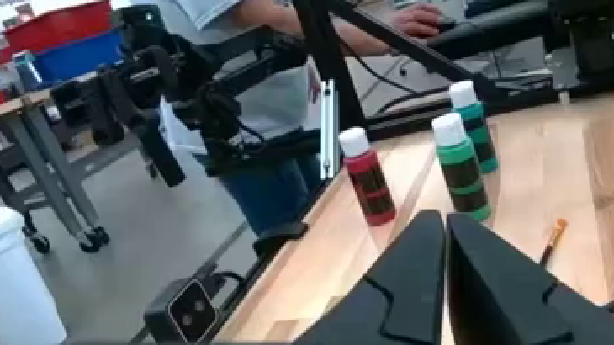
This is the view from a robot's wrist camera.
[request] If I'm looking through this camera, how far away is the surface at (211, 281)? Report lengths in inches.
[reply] 22 inches
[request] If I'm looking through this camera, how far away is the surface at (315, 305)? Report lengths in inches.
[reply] 19 inches
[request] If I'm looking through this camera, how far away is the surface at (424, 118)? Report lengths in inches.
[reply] 30 inches
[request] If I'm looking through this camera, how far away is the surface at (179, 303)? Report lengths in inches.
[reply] 20 inches
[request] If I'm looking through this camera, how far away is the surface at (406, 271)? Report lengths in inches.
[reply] 3 inches
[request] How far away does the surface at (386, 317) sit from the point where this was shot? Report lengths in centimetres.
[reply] 6 centimetres
